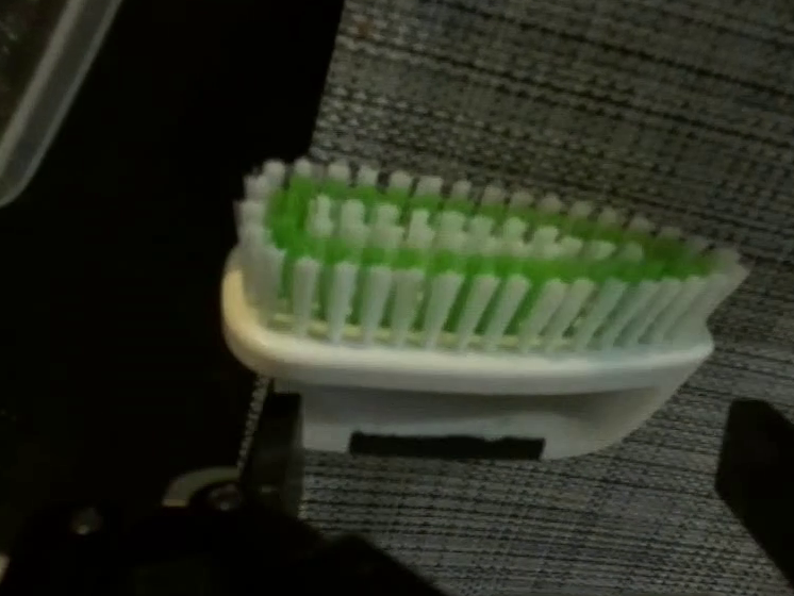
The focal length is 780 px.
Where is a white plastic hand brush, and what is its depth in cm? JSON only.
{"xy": [491, 303], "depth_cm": 14.6}
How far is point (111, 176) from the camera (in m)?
0.164
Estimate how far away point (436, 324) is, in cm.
14.5
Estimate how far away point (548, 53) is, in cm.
15.5
